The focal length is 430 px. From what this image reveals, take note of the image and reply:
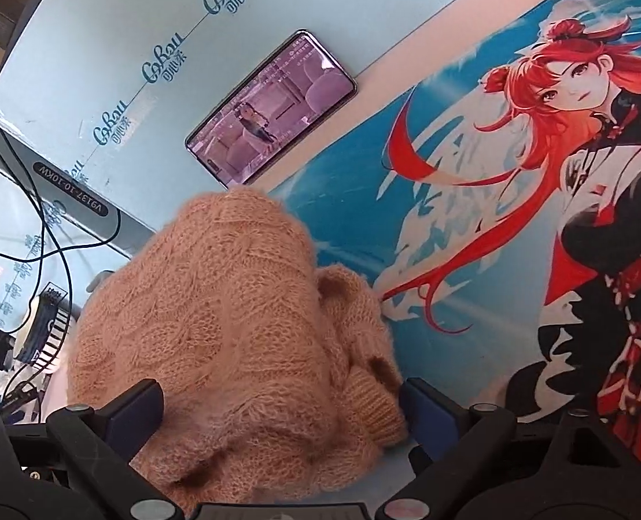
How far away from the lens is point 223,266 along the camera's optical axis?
0.463 feet

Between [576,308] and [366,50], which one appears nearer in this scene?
[576,308]

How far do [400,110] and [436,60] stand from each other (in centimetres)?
5.6

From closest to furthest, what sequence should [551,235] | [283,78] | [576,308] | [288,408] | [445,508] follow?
[445,508], [288,408], [576,308], [551,235], [283,78]

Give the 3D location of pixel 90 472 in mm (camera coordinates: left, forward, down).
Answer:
(39, 60, 37)

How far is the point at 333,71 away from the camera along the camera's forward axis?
35.3cm

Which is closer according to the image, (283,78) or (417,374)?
(417,374)

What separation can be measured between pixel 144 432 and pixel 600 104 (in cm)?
23.1

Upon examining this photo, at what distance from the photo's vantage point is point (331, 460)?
4.79 inches

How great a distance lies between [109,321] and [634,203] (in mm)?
216

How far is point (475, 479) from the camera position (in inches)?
2.59

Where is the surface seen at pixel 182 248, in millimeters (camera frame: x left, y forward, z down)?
(51, 156, -5)

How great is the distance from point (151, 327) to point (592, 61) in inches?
9.90

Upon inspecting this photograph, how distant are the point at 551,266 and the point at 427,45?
0.252m

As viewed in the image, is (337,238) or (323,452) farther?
(337,238)

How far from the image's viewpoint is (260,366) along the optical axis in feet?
0.379

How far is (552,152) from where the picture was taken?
175 millimetres

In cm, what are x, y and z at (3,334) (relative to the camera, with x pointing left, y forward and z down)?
(67.6, 73.6, 15.5)

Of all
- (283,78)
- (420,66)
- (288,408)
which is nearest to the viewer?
(288,408)

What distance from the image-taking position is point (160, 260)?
0.161 meters

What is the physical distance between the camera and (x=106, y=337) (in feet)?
0.525

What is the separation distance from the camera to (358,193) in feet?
0.885

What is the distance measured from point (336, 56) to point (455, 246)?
258 mm
